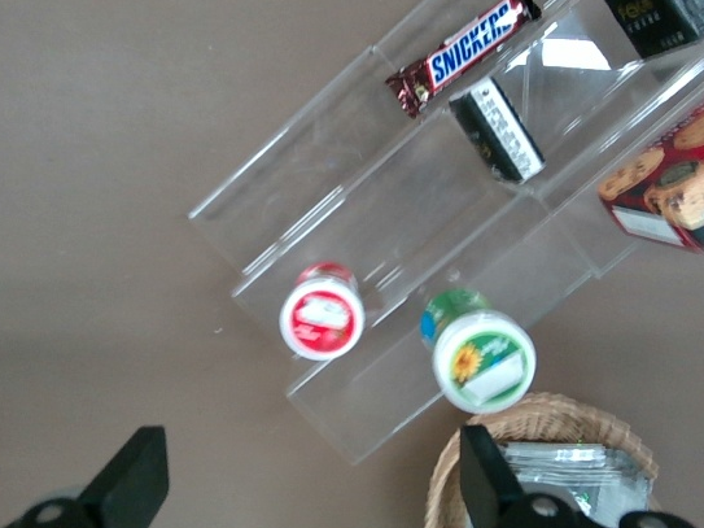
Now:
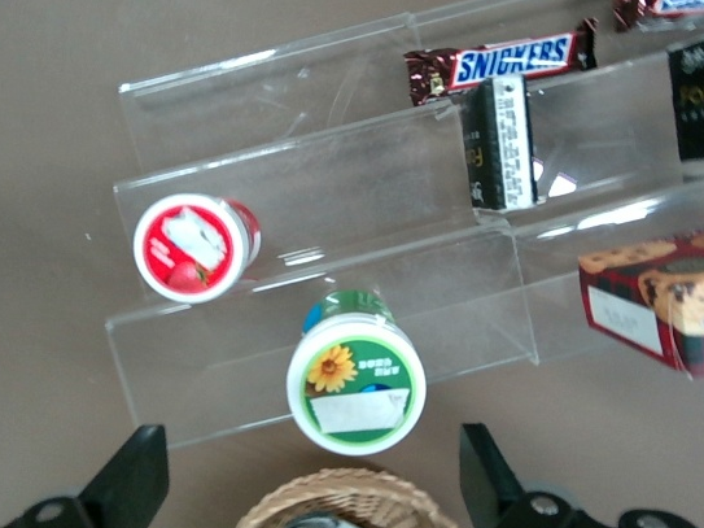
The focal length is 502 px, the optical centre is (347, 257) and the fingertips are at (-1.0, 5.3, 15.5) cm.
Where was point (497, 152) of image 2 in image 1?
[498, 143]
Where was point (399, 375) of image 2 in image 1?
[509, 347]
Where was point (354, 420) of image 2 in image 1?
[494, 388]
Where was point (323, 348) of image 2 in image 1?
[453, 353]
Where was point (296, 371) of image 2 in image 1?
[443, 376]
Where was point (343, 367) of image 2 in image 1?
[471, 359]
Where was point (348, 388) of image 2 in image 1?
[480, 371]
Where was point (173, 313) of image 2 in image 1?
[329, 365]
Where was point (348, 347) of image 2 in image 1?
[468, 345]
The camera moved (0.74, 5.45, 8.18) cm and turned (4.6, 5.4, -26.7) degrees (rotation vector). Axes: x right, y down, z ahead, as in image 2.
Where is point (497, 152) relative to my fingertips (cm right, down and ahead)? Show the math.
In image 1: (498, 143)
Lens distortion: small
With the camera's turn undone = (498, 143) rotated by (-4.6, -5.4, 26.7) degrees = (473, 252)
Disparity in y = 252 - 152 = 100 px
Pixels from centre = 252 - 257 = -5 px
Depth = (focal length * move down - pixels from centre * move ahead) / disparity = (502 * 5.45 - (-5) * 8.18) / 100 = (2735.9 - (-40.9)) / 100 = 2776.8 / 100 = 27.8 cm
Right of the camera = (x - centre x) * depth / focal length = (497 - 347) * 27.8 / 502 = 8.3 cm
Down from the camera = (y - centre y) * depth / focal length = (152 - 257) * 27.8 / 502 = -5.8 cm
Offset = (right, down, depth) - fingertips = (8.3, -5.8, 27.8) - (-1.0, 5.3, 15.5) = (9.3, -11.1, 12.3) cm
If I closed now, would that point be between the fingertips? no
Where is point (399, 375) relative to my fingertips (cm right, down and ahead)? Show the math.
In image 1: (509, 347)
Lens distortion: small
With the camera's turn undone = (509, 347) rotated by (-4.6, -5.4, 26.7) degrees = (396, 439)
Disparity in y = 439 - 375 = 64 px
Pixels from centre = 439 - 257 = 182 px
Depth = (focal length * move down - pixels from centre * move ahead) / disparity = (502 * 5.45 - 182 * 8.18) / 64 = (2735.9 - 1488.76) / 64 = 1247.14 / 64 = 19.5 cm
Right of the camera = (x - centre x) * depth / focal length = (399 - 347) * 19.5 / 502 = 2.0 cm
Down from the camera = (y - centre y) * depth / focal length = (375 - 257) * 19.5 / 502 = 4.6 cm
Offset = (right, down, depth) - fingertips = (2.0, 4.6, 19.5) - (-1.0, 5.3, 15.5) = (3.0, -0.7, 4.0) cm
If I closed now, would that point be between the fingertips? no
